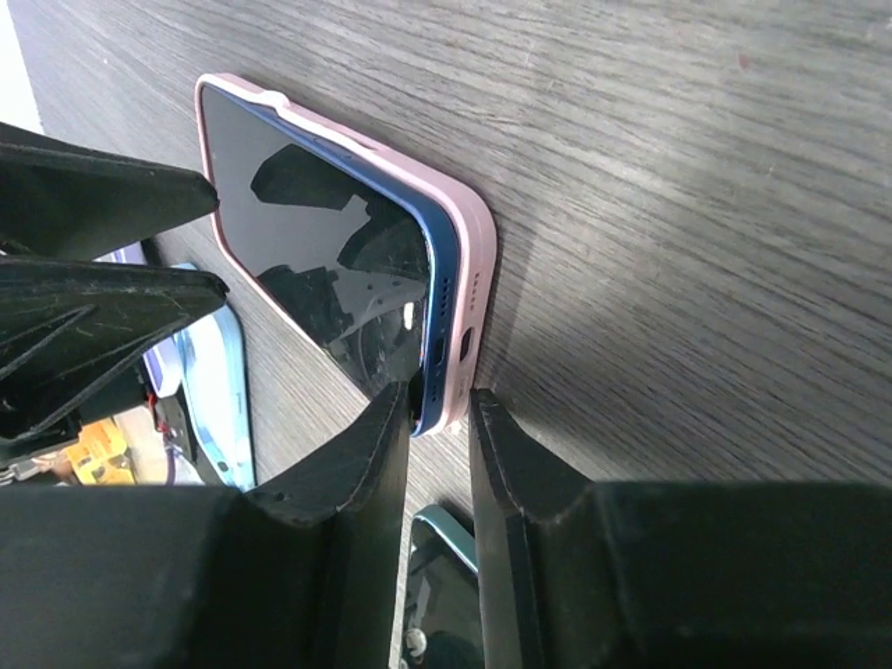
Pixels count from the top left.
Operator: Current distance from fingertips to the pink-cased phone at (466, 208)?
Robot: 5.3cm
